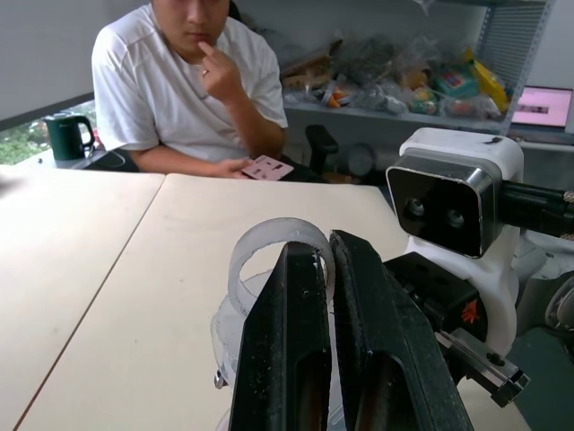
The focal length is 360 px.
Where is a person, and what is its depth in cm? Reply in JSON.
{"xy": [183, 85], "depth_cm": 83.9}
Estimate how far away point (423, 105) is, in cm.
148.5
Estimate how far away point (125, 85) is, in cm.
80.1
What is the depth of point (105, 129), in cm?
85.7
